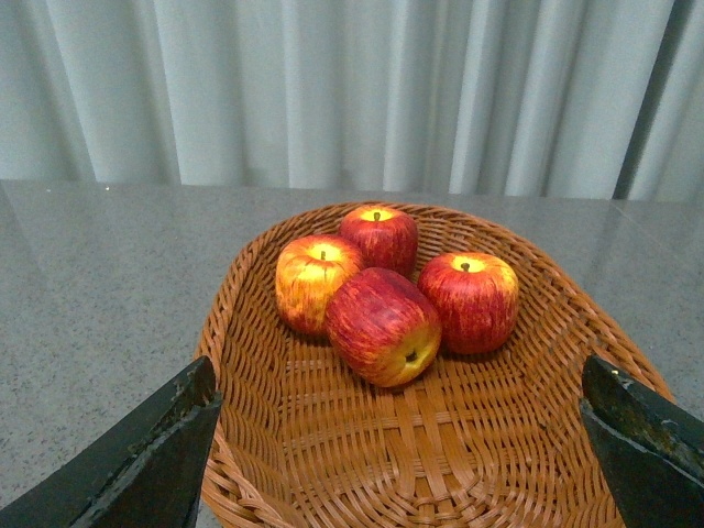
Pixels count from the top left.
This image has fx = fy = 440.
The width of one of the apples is 2.9 inches.
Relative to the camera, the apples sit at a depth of 10.6 inches.
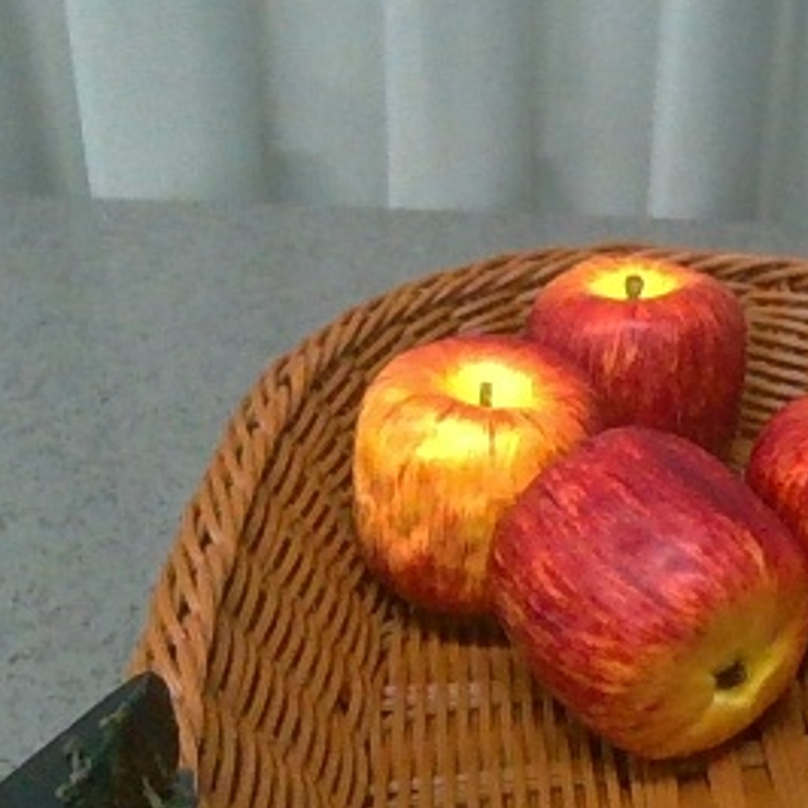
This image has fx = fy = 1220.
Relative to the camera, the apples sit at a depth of 10.0 inches.
